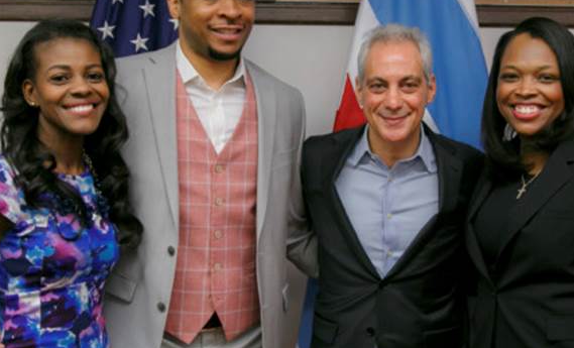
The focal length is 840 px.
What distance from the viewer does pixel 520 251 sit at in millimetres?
1838

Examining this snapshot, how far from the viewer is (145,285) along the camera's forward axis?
208 cm

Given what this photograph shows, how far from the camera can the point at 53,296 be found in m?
1.89

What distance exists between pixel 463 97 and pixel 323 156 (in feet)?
2.01

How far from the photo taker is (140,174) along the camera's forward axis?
2.09 metres

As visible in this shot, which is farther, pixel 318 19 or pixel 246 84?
pixel 318 19

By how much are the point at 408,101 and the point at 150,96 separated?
636mm

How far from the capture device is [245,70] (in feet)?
7.34

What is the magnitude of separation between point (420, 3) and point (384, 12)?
117 millimetres

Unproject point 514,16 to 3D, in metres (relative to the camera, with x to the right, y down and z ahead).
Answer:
(0.75, -0.52, 2.73)

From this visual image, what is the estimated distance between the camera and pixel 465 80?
259cm

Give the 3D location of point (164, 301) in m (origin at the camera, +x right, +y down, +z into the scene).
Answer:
(-0.30, 0.31, 2.05)

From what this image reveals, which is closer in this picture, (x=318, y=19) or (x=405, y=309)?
(x=405, y=309)

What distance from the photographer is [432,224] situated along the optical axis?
204 centimetres

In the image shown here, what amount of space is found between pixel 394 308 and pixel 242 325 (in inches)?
15.7

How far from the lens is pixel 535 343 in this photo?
1.79 meters

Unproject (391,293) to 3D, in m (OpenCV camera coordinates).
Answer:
(0.26, 0.29, 2.02)

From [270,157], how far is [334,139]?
0.21 m

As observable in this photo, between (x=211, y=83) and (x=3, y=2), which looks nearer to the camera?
(x=211, y=83)

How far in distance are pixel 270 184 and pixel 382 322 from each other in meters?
0.45

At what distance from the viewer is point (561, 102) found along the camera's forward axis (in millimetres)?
1932
